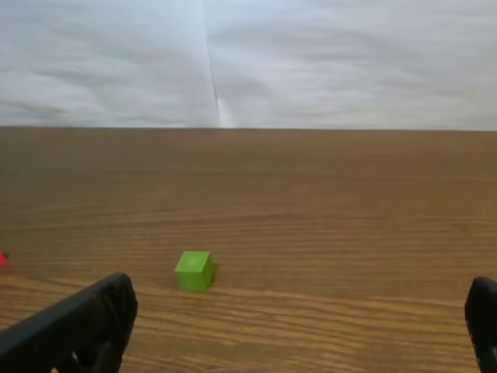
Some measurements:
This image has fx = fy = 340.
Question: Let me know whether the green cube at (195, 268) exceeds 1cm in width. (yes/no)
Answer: yes

